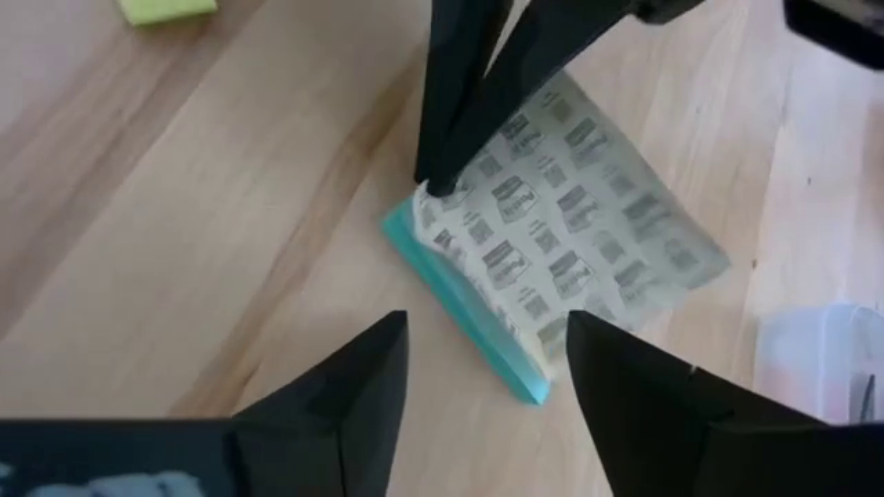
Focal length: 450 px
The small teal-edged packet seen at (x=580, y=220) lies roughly 5.3 cm from the fingertips.
